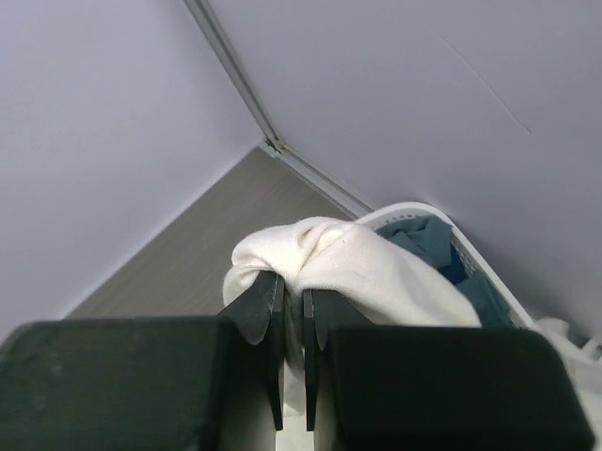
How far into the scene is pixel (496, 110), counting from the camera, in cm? roughly 31.0 cm
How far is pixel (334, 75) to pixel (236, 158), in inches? roughly 18.0 in
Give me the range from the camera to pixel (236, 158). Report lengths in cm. roughly 88.6 cm
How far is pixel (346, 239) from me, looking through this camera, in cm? roughly 12.6 cm
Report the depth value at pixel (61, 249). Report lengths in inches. roughly 29.2 in
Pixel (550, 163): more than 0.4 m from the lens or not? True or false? false
